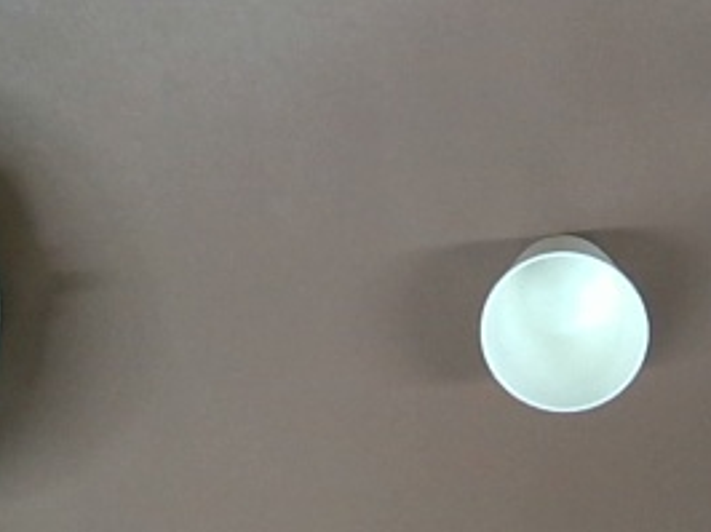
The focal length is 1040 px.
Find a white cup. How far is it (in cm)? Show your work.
Location: (565, 330)
Endpoints: (507, 273), (623, 389)
Apparent span = √((623 - 507)² + (389 - 273)²) = 164 px
Real span ≈ 7.6 cm
Depth = focal length × real span / apparent span = 1040 × 7.6 / 164 = 48.2 cm
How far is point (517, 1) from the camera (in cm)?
52.9
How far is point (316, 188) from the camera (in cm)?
55.3
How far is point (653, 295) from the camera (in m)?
0.56
